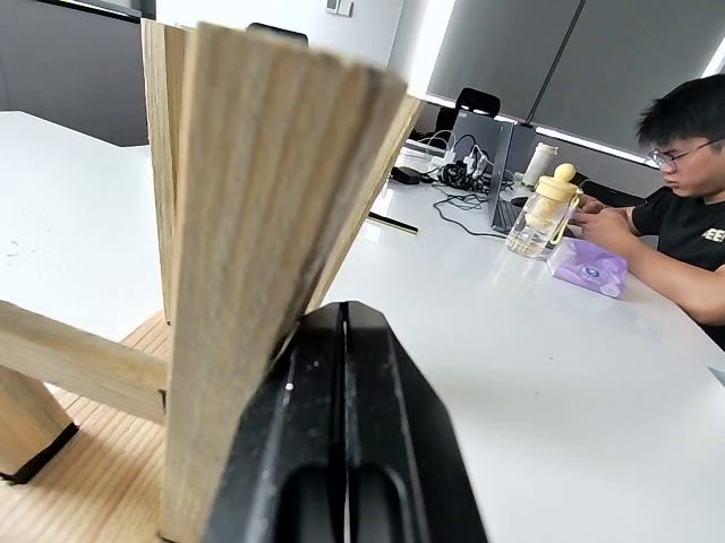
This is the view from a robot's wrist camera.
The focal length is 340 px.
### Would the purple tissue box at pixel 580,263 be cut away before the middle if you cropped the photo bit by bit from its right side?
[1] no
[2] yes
[2] yes

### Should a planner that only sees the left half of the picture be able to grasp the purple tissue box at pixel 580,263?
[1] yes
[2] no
[2] no

